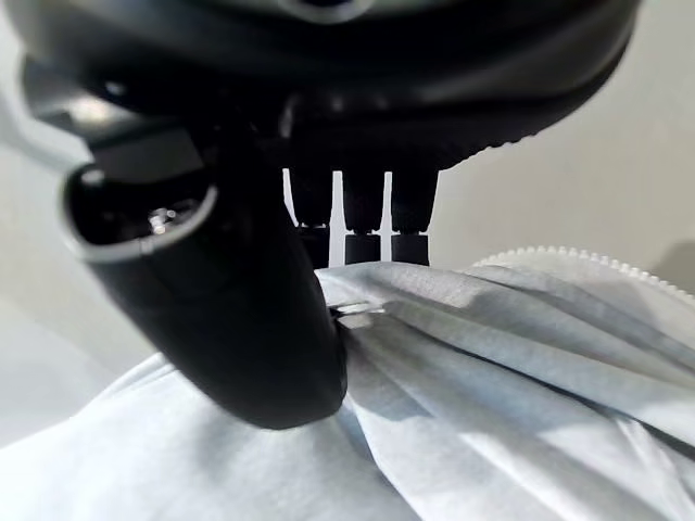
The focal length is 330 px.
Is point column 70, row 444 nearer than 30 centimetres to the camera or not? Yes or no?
yes
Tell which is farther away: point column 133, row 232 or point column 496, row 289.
point column 496, row 289
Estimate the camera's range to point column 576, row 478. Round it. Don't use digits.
ten centimetres
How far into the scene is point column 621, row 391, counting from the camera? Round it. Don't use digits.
eleven centimetres
